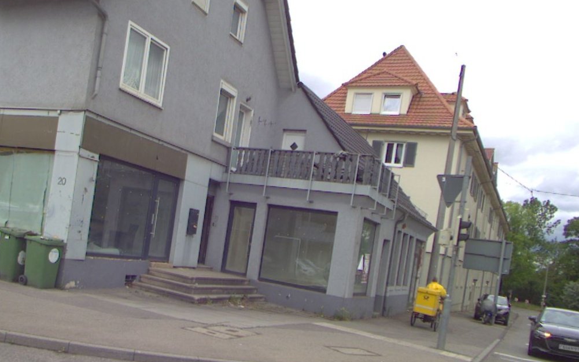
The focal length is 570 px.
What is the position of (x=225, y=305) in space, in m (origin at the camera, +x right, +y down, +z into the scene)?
(-1.49, 2.81, 13.16)

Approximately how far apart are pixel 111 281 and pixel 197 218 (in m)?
3.64

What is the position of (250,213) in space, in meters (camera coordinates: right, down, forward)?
(-1.17, 0.94, 17.15)

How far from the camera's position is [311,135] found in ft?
64.9

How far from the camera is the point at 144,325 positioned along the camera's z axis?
8.17m

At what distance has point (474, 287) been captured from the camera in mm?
49961

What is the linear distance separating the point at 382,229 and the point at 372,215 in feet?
4.90

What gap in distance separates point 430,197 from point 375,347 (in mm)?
22345

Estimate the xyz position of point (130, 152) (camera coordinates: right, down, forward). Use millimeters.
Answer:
(-3650, -640, 12876)

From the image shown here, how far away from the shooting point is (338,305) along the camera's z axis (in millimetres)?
15482

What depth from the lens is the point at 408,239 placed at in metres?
22.3

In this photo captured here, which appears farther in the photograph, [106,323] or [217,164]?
[217,164]

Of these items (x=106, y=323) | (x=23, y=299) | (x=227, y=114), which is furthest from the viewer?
(x=227, y=114)

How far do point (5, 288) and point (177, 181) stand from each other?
19.8ft

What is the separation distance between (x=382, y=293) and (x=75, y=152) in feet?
38.7

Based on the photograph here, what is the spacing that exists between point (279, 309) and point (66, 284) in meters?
5.61

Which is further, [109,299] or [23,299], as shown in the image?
[109,299]

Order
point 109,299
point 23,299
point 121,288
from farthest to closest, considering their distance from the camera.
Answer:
point 121,288
point 109,299
point 23,299

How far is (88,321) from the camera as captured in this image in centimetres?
763

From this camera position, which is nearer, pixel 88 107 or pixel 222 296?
pixel 88 107

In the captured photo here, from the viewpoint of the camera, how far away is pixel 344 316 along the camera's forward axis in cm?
1532

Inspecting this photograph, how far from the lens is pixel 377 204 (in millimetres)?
16769

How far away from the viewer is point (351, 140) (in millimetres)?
21840
